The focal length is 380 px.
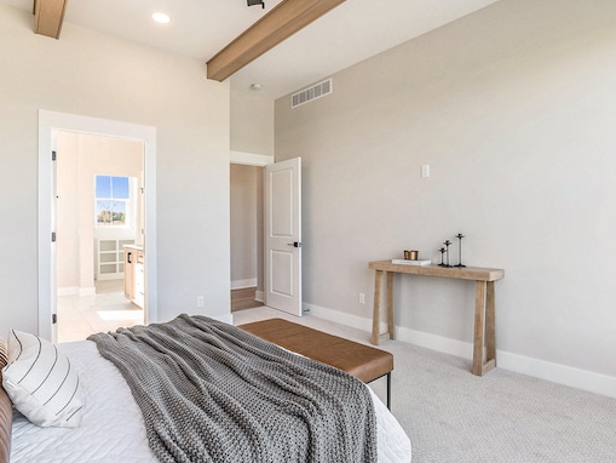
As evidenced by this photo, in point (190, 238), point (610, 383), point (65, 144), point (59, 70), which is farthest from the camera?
point (65, 144)

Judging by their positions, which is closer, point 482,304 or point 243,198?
point 482,304

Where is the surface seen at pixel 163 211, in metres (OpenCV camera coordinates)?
(-1.49, -0.21, 3.85)

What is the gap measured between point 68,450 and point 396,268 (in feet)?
9.52

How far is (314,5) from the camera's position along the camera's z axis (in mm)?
2720

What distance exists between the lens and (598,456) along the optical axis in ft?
6.37

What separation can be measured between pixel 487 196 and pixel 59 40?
3948mm

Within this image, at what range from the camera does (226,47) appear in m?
3.74

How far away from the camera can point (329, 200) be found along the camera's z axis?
463 centimetres

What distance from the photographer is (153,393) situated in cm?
134

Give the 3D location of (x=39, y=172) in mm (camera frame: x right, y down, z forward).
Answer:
(-2268, -497, 3139)

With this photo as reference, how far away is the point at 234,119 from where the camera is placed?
16.2 feet

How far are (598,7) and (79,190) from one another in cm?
694

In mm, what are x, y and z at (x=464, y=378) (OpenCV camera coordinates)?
(1193, 1124, 2901)

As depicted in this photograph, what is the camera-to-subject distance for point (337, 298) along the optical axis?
456 cm

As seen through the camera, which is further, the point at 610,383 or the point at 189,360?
the point at 610,383

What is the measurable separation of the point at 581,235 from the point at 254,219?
5.27 metres

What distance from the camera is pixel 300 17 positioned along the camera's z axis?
113 inches

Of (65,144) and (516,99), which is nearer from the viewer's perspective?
(516,99)

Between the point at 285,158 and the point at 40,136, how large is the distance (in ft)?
9.31

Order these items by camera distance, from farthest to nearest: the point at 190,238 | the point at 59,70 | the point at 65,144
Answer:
the point at 65,144 > the point at 190,238 > the point at 59,70

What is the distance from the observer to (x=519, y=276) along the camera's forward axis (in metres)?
3.03

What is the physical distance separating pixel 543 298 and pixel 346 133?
2600mm
